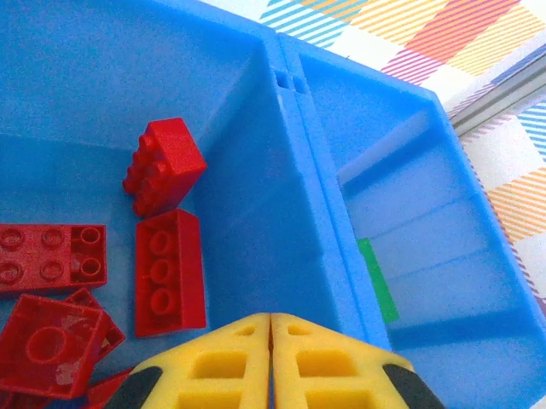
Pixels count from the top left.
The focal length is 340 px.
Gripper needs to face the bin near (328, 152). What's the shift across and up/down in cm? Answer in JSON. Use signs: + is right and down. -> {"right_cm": 2.7, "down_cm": -2.8}
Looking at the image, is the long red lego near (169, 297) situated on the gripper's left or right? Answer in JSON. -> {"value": "left"}
